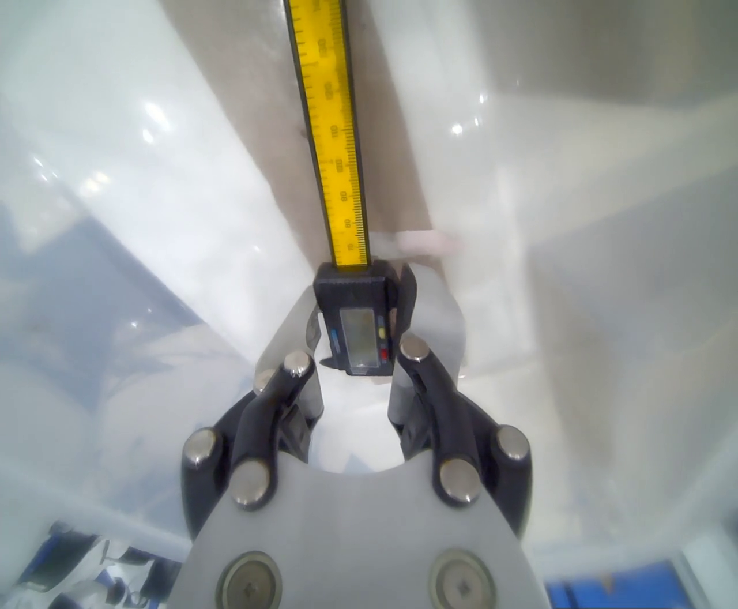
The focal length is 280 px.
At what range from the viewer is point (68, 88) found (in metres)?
0.093

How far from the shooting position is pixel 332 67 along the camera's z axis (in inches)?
2.88

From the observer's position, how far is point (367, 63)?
0.086 metres

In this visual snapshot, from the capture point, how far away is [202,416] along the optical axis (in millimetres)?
153

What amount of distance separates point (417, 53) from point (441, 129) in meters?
0.024

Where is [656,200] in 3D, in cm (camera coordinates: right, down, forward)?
(12.6, -4.0, 10.7)

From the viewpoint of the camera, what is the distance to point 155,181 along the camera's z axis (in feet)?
0.375

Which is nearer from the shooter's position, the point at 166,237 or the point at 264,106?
the point at 264,106

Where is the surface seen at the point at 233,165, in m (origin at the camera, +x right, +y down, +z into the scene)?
(-0.050, -0.051, 0.109)

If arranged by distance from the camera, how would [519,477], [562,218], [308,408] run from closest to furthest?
[519,477]
[308,408]
[562,218]

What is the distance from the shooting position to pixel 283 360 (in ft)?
0.294

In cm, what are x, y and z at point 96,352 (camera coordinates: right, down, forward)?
(-11.8, 2.6, 12.0)

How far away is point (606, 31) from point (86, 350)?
0.228 m

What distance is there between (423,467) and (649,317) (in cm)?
17.0

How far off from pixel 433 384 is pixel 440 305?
1.24 inches

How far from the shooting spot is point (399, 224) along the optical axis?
119 mm

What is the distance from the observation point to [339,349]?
13.0cm

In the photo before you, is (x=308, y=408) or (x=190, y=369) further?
(x=190, y=369)

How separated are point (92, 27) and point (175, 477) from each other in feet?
0.602

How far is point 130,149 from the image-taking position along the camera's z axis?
10.7 centimetres

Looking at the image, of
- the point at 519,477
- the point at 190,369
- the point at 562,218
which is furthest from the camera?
the point at 190,369

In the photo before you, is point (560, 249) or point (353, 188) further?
point (560, 249)

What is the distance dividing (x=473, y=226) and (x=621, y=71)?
0.070 m
